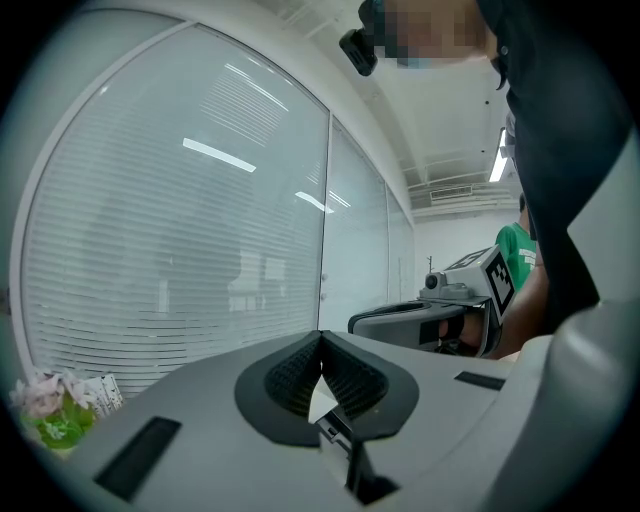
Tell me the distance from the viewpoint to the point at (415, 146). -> 193.2cm
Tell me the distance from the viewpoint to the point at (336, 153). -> 89.4cm
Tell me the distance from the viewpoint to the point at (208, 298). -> 37.2cm
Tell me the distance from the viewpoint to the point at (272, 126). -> 52.8cm
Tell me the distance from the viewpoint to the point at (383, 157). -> 169.0cm
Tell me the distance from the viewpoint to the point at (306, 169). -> 68.4cm
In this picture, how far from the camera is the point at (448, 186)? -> 237.1cm
